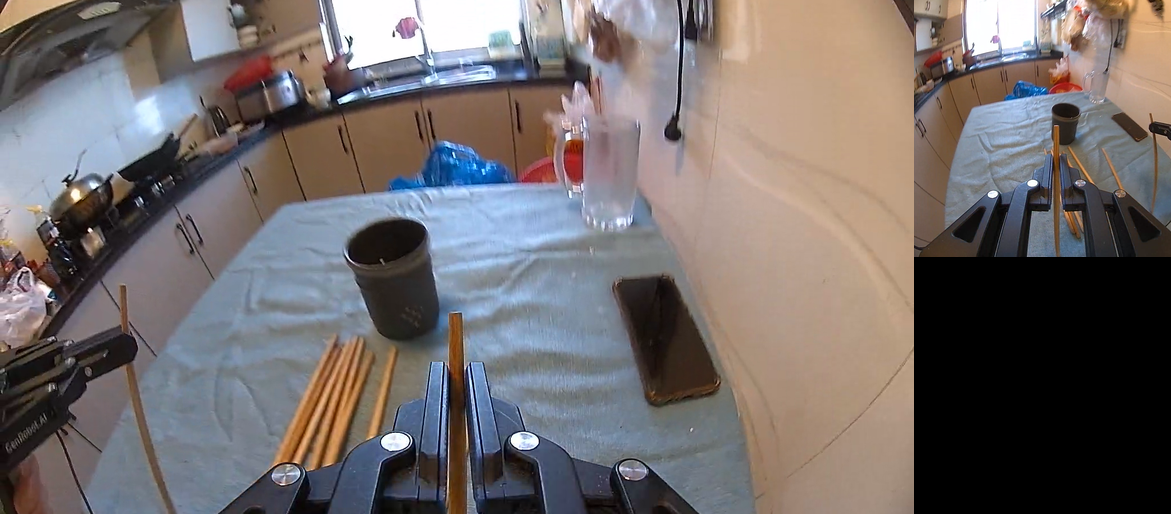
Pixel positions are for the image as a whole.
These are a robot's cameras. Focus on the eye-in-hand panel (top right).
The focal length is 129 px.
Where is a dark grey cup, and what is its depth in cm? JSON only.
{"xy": [1065, 126], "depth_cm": 33.9}
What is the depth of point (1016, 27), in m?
1.47
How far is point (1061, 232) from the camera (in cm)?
18.6
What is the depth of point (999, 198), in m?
0.06
